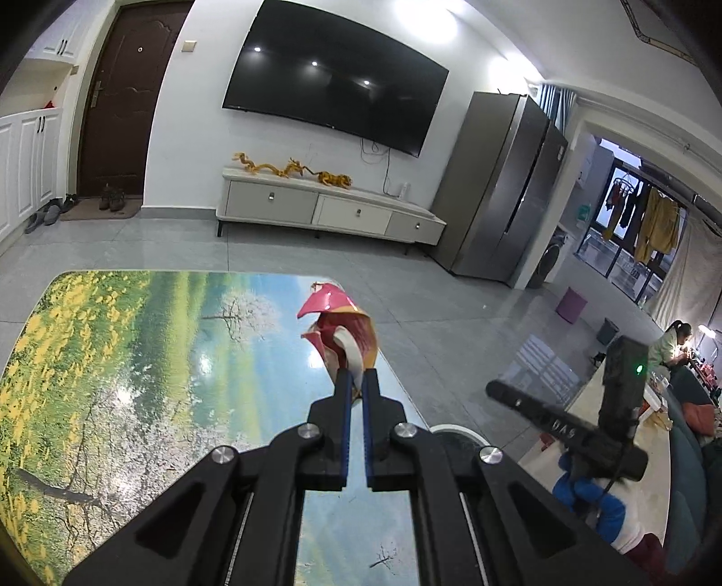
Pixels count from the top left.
Of the two, the worktop located at (x=135, y=361) and the snack wrapper located at (x=342, y=334), the one nearest the camera is the snack wrapper.
Relative to the camera, the point at (x=463, y=203) sits at a depth of 2.15 meters.
Along the camera's viewing axis, the point at (x=589, y=233) is 2.92 meters out.
The depth at the point at (x=455, y=380) is 1.16 meters.
The distance from the camera to the point at (x=400, y=347) is 1.24 meters.
The point at (x=400, y=283) has a depth from the camera of 1.83 meters.
